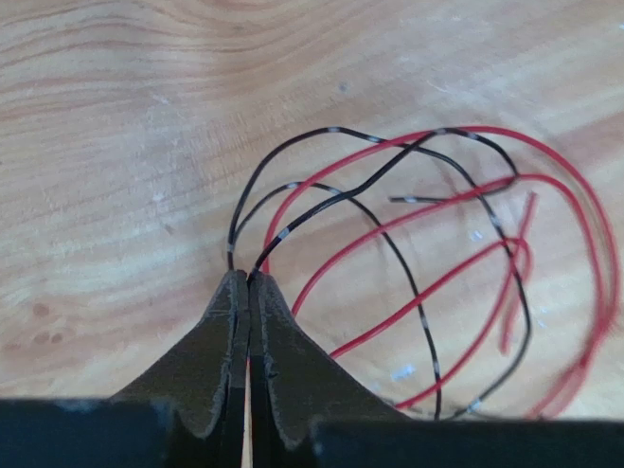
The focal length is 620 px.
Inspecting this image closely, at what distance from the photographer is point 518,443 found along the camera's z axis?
34 millimetres

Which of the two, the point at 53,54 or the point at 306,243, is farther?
the point at 306,243

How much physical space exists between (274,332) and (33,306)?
0.130 meters

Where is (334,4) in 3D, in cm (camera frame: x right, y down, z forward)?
(0.6, -6.6, 17.6)

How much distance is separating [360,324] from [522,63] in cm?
9.7

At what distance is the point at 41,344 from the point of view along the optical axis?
205 mm

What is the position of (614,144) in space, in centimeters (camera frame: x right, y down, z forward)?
(9.2, -2.8, 19.7)

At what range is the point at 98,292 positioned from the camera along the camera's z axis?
0.656ft

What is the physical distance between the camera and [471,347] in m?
0.217

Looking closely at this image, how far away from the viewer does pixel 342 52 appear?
181 millimetres

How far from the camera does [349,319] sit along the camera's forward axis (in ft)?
0.691

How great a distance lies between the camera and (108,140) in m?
0.184

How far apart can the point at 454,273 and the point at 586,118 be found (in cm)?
6.2

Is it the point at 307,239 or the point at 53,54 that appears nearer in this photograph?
the point at 53,54

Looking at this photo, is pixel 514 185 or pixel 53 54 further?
pixel 514 185

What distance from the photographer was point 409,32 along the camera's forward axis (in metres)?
0.181

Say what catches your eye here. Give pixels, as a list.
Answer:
- red cable [511, 134]

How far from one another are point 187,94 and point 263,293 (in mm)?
81
